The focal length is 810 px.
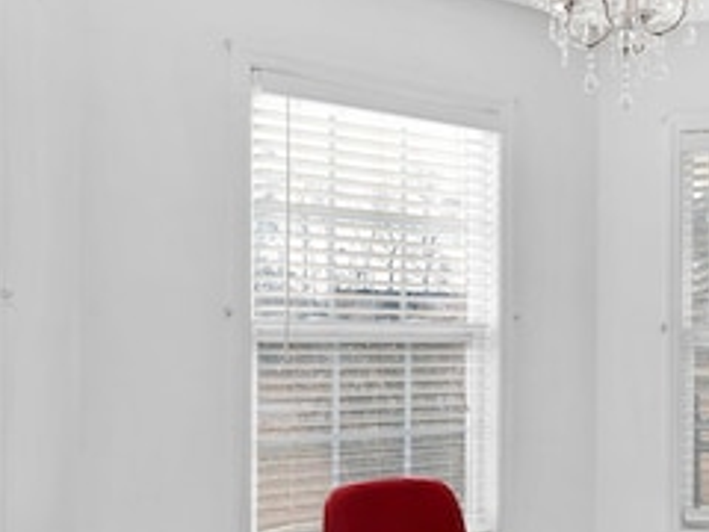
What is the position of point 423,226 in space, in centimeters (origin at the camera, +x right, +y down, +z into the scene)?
(26, -13, 287)

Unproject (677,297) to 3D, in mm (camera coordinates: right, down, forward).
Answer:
(1289, 125, 3054)

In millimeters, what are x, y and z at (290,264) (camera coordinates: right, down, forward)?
(-182, 5, 2637)

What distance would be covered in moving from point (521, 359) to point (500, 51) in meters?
1.15

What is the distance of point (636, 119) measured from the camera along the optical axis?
125 inches

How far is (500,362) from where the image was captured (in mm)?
2931

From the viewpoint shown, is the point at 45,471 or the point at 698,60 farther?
the point at 698,60

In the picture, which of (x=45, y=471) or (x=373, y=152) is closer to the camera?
(x=45, y=471)

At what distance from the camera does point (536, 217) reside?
307cm

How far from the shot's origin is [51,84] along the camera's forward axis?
2.36 meters

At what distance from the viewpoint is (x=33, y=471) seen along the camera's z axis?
2.21 meters

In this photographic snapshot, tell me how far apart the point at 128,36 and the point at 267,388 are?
1.11 metres

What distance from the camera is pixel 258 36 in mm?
2649

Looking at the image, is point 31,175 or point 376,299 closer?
point 31,175

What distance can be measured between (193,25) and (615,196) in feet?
5.54

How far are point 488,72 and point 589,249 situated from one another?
79 cm

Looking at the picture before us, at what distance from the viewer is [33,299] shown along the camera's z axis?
2.25 m

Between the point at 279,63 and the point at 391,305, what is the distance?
2.81 feet

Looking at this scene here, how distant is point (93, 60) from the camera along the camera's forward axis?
8.05 ft

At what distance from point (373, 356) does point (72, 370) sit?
3.07 feet

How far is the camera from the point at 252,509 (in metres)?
2.53
